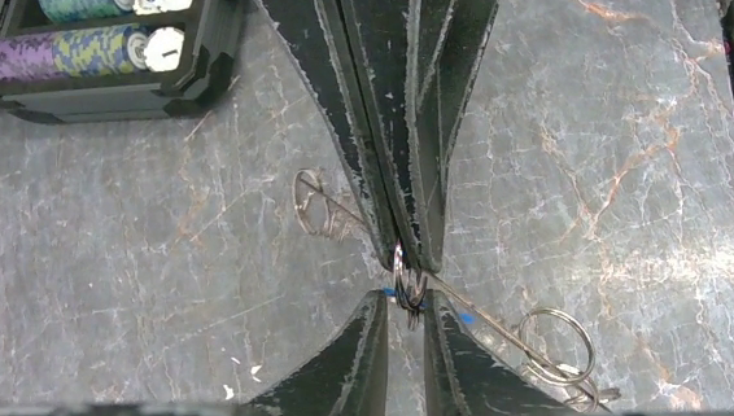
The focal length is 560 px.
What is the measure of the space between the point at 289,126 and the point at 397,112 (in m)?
0.346

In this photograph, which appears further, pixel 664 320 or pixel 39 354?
pixel 39 354

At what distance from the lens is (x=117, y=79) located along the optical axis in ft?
1.454

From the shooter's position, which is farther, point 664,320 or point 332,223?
point 332,223

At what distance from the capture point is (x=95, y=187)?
1.613ft

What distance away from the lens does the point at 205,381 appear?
1.330 ft

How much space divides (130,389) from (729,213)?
431mm

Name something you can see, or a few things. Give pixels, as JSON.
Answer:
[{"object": "keyring", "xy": [410, 289]}]

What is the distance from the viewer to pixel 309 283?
40.4cm

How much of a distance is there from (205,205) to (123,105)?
4.12 inches

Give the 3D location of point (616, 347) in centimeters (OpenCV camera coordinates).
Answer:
(15.3, 8.6, 32.9)

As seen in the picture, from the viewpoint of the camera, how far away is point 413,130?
11.6 cm

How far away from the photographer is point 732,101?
35.3 cm

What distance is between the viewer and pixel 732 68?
0.365 m

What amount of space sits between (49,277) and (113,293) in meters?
0.066

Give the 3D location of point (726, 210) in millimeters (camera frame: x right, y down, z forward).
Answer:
(225, 1, 333)

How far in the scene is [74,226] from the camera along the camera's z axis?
0.486m

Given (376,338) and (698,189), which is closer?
(376,338)
